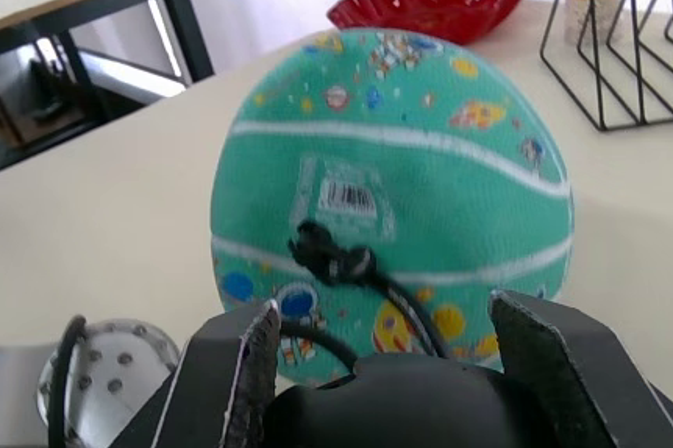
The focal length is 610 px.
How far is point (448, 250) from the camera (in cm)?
22.5
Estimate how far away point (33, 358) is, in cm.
24.7
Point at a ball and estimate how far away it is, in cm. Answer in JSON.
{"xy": [389, 138], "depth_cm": 22.6}
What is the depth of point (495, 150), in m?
0.224
